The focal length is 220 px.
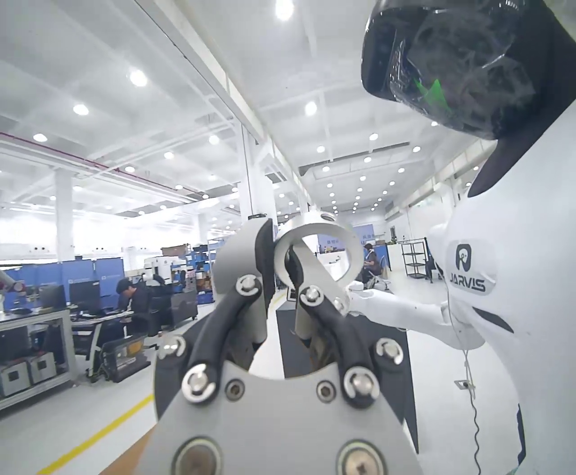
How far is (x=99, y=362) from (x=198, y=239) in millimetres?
4986

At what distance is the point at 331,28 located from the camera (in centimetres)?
291.5

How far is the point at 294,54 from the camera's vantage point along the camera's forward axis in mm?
3267

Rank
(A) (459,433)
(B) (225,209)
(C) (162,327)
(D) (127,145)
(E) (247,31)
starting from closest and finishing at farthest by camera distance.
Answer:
(A) (459,433)
(E) (247,31)
(C) (162,327)
(D) (127,145)
(B) (225,209)

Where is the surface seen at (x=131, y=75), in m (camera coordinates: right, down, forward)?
(-2.339, -2.580, 3.149)

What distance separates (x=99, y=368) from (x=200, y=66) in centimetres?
418.3

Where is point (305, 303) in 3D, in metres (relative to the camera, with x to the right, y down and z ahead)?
(0.009, 0.024, 0.083)

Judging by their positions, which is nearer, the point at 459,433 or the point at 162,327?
the point at 459,433

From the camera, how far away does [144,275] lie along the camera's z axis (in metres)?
4.225

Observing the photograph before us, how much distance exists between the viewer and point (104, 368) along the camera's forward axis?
243.8cm

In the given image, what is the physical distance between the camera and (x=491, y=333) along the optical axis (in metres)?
0.249

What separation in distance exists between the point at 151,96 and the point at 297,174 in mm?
4815

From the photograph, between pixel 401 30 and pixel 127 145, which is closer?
pixel 401 30

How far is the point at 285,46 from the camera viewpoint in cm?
313.3

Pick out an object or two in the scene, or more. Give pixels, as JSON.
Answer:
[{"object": "large metal ring", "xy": [324, 223]}]

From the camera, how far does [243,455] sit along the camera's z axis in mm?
47

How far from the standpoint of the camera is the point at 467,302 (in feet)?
0.797

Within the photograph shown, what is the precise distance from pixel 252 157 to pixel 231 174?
153.5 centimetres
